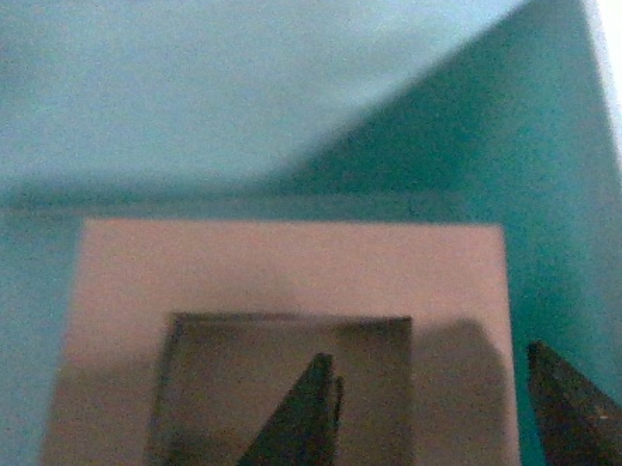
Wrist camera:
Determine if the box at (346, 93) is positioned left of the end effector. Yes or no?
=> yes
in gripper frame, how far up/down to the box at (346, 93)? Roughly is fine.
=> 3 centimetres up
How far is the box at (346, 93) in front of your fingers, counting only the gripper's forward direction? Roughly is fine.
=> 7 centimetres
